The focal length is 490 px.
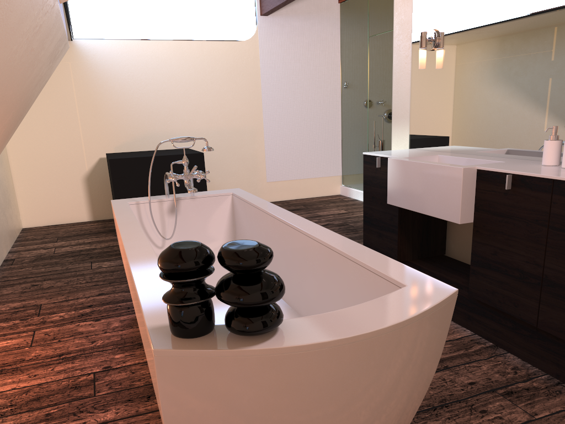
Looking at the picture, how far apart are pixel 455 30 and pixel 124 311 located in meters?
2.54

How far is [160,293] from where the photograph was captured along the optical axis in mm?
1360

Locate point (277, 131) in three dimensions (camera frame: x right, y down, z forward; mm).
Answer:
(-59, -1252, 6099)

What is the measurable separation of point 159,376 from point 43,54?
1814 millimetres

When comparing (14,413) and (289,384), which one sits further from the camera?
(14,413)

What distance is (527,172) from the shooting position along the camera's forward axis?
2.00m

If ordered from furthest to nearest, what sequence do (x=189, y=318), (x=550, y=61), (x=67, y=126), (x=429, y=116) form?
(x=67, y=126) → (x=429, y=116) → (x=550, y=61) → (x=189, y=318)

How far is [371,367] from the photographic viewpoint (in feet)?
3.75

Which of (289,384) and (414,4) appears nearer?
(289,384)

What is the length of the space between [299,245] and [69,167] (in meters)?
4.12

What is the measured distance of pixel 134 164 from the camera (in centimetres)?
451

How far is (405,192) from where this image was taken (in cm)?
268

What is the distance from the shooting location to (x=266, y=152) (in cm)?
611

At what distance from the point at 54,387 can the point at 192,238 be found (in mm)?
1129

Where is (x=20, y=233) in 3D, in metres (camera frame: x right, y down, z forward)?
(-2.73, 0.02, 5.08)

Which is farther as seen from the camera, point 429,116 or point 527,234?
point 429,116

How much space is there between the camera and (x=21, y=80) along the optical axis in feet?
6.90

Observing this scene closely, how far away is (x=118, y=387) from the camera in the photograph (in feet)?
7.01

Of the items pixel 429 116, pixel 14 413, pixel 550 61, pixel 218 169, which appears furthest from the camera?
pixel 218 169

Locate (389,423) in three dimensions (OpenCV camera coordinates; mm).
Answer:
(297, 531, 1355)

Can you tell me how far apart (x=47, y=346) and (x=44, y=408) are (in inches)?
23.7

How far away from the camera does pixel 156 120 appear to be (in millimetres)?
5551

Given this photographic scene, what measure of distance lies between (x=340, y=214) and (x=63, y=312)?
3.19 meters
